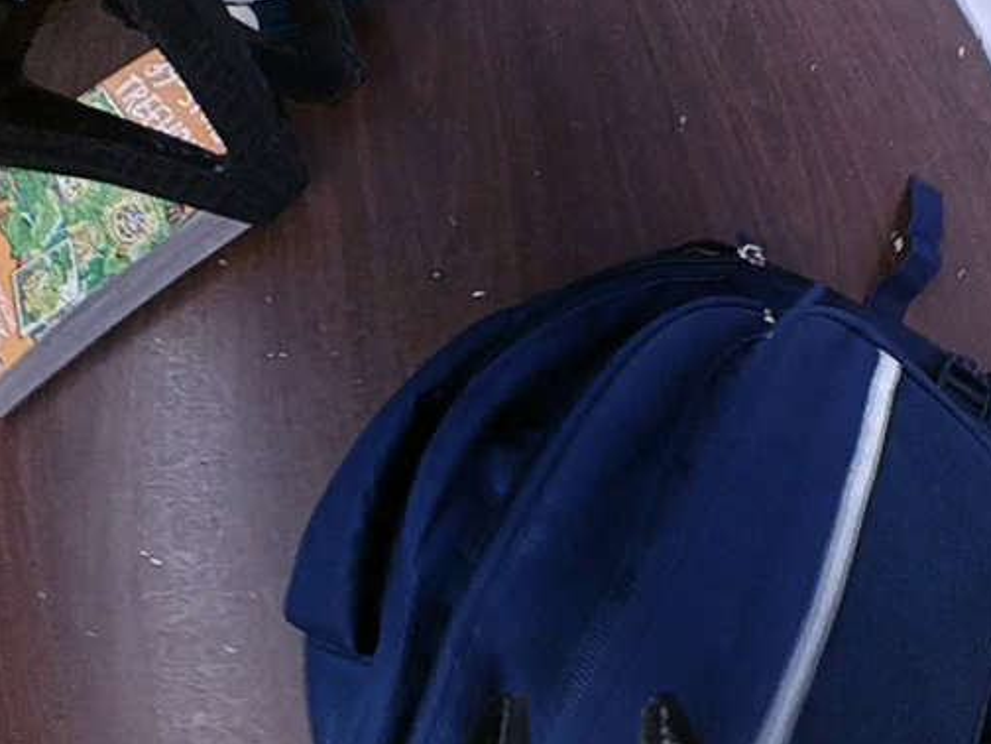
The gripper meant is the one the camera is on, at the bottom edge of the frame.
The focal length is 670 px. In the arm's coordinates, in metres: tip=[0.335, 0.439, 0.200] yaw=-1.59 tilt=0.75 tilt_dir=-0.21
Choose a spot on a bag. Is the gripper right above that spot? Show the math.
Bag: pixel (958, 605)
Where the gripper would land: (542, 675)
Offset right in the image ≈ 0.150 m
Offset up in the image ≈ 0.003 m
Image right, in the arm's axes = (cos(yaw), sin(yaw)) = (cos(-1.59), sin(-1.59)) = (-0.019, -1.000)
Image up, in the arm's axes = (-sin(yaw), cos(yaw)) = (1.000, -0.019)
Move = offset right * image right + offset up * image up = 0.150 * (-0.019, -1.000) + 0.003 * (1.000, -0.019) = (0.000, -0.150) m
Target = tip + move = (0.335, 0.439) + (0.000, -0.150) = (0.335, 0.289) m
Distance to move = sqrt(0.000^2 + (-0.150)^2) = 0.150 m
Lined up (within 0.02 m)? 0.150 >= 0.02, so no
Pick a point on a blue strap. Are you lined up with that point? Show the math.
Blue strap: pixel (919, 266)
Where the gripper would land: (542, 675)
Offset right in the image ≈ 0.221 m
Offset up in the image ≈ 0.176 m
Image right, in the arm's axes = (cos(yaw), sin(yaw)) = (cos(-1.59), sin(-1.59)) = (-0.019, -1.000)
Image up, in the arm's axes = (-sin(yaw), cos(yaw)) = (1.000, -0.019)
Move = offset right * image right + offset up * image up = 0.221 * (-0.019, -1.000) + 0.176 * (1.000, -0.019) = (0.172, -0.224) m
Target = tip + move = (0.335, 0.439) + (0.172, -0.224) = (0.507, 0.215) m
Distance to move = sqrt(0.172^2 + (-0.224)^2) = 0.282 m
Lined up (within 0.02 m)? 0.282 >= 0.02, so no
